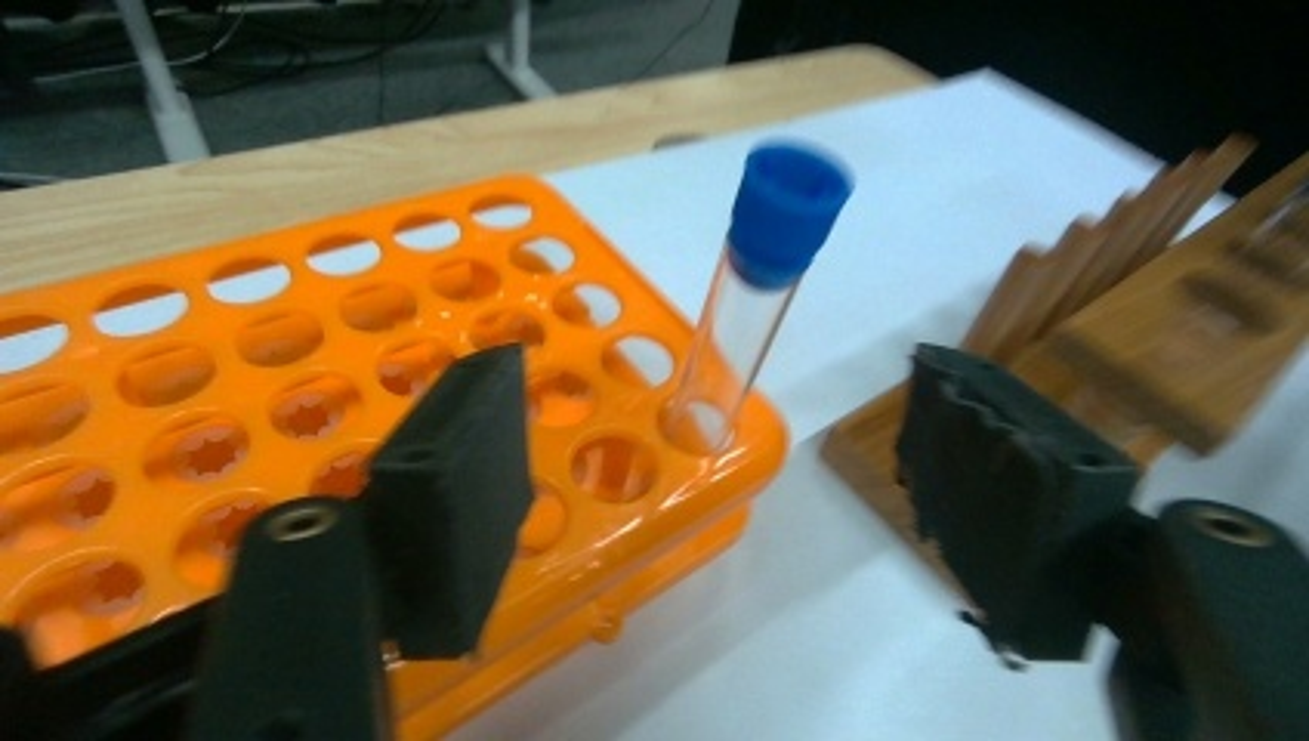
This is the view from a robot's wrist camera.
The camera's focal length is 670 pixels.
How far does the camera sit from the blue cap?
[a] 20.8 centimetres [b] 14.1 centimetres [c] 9.6 centimetres

[c]

How long is the blue cap at its longest point?
[a] 1.0 centimetres [b] 2.1 centimetres [c] 4.6 centimetres

[b]

For my lab report, what is the width of the blue cap (centimeters)?

1.4 centimetres.

